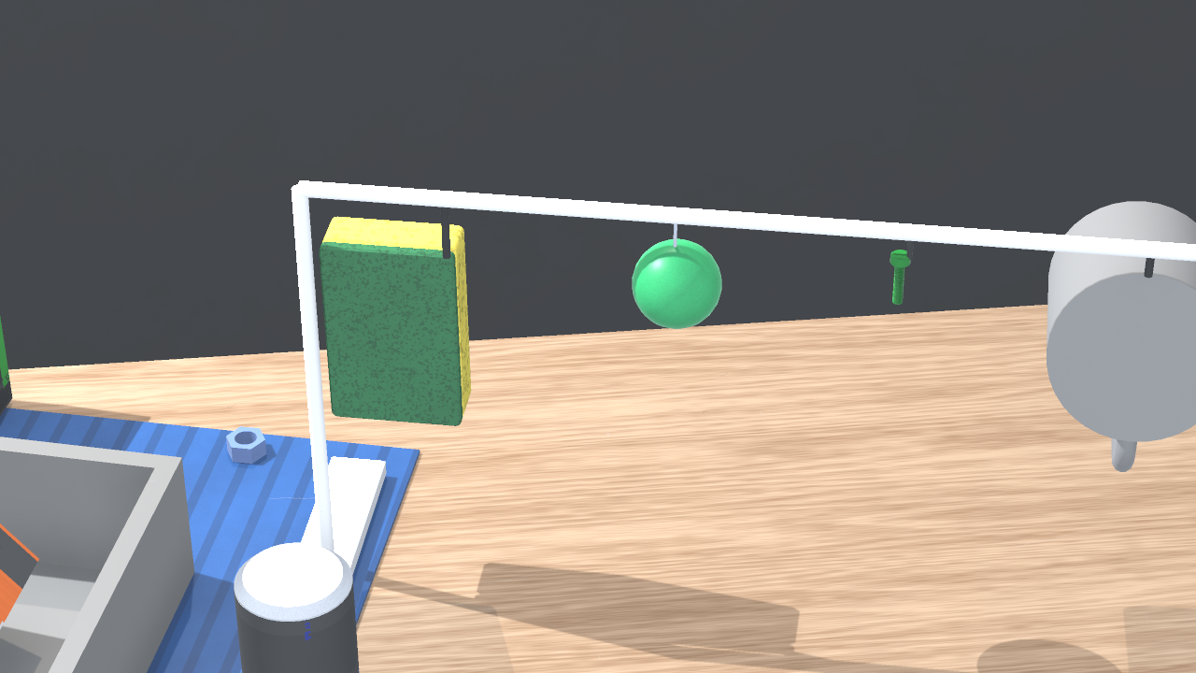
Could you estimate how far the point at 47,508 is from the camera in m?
1.45

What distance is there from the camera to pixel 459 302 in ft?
4.50

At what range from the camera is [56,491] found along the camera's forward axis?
1.44 metres

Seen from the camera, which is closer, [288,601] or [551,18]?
[288,601]

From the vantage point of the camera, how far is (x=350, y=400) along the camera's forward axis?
140.6 centimetres

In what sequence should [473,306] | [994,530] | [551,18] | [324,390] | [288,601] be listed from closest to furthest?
[288,601], [994,530], [324,390], [551,18], [473,306]

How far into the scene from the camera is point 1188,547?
1.49 m

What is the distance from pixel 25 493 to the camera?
1.44m

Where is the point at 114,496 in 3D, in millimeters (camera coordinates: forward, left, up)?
(1433, 246, -82)

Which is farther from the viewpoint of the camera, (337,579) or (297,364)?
(297,364)

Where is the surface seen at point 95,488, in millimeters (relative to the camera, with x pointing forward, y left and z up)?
(1432, 256, -77)

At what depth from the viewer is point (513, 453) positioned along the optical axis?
155.4 cm

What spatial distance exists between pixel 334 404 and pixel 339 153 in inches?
18.72

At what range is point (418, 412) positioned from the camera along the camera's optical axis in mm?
1404

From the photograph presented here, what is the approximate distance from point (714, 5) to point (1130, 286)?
579mm

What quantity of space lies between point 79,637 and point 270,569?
114 millimetres

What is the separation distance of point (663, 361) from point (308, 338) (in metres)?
0.30
